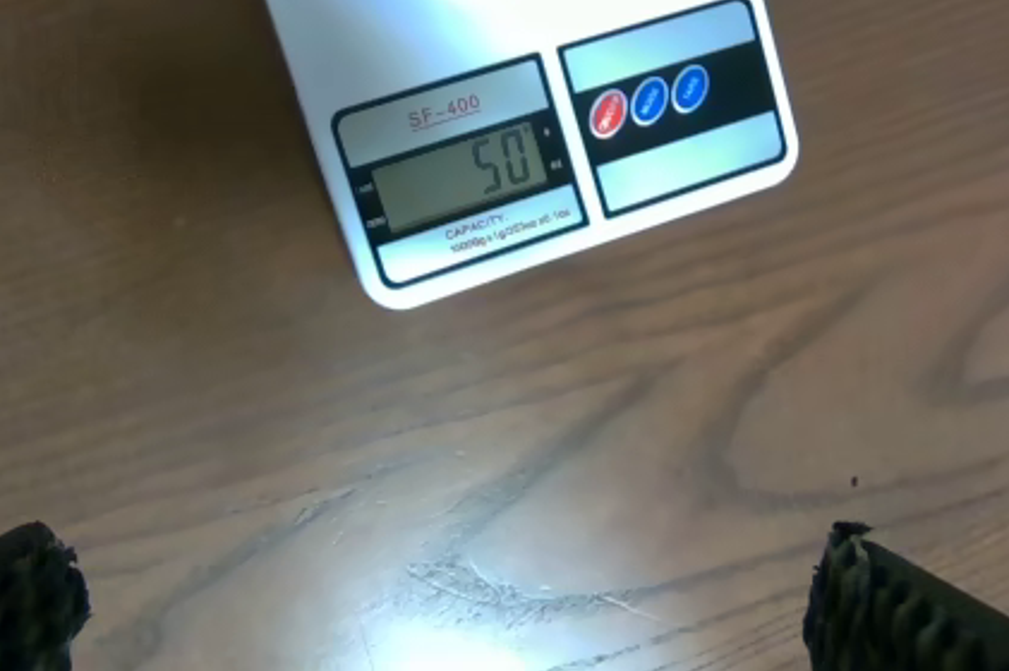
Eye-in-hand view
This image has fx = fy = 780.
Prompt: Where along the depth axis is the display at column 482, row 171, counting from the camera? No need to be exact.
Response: Close to 238 mm.

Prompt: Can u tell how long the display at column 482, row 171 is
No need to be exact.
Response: 50 mm end to end.

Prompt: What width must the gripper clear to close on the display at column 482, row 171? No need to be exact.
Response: I'd estimate 20 mm.

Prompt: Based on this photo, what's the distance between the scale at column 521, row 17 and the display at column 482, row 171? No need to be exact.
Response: Around 48 mm, point to point.

